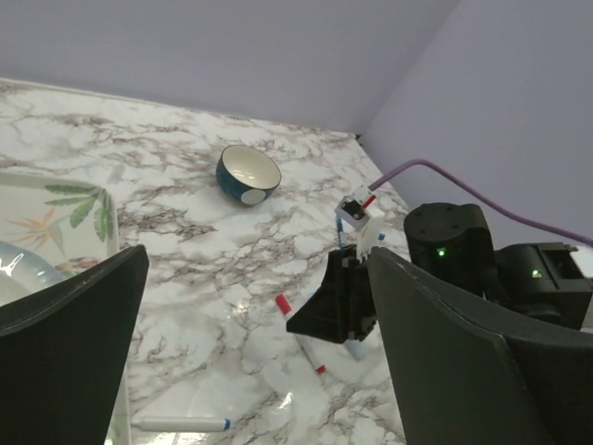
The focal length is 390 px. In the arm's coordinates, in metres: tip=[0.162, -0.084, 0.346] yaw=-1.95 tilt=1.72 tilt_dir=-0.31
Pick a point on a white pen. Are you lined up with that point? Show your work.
White pen: pixel (147, 424)
Where the gripper would land, going straight down: below the picture
Offset right in the picture ≈ 0.024 m
Offset up in the picture ≈ 0.056 m
Picture right, in the arm's axes = (cos(yaw), sin(yaw)) = (cos(-1.95), sin(-1.95)) = (-0.370, -0.929)
Picture up, in the arm's axes = (-sin(yaw), cos(yaw)) = (0.929, -0.370)
Move = offset right × picture right + offset up × picture up = 0.024 × (-0.370, -0.929) + 0.056 × (0.929, -0.370) = (0.043, -0.043) m
Target = tip + move = (0.162, -0.084) + (0.043, -0.043) = (0.205, -0.127) m
Length of the move = √(0.043² + (-0.043)²) = 0.061 m
Lined up (within 0.02 m)? 0.061 ≥ 0.02, so no
